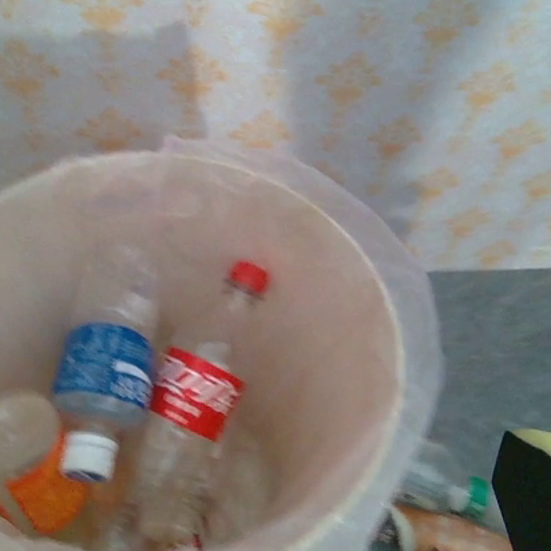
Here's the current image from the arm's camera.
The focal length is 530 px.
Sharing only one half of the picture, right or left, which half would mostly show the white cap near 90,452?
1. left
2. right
1
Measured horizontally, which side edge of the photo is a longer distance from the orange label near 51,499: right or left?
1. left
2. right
2
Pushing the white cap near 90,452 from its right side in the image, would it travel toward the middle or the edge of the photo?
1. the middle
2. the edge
2
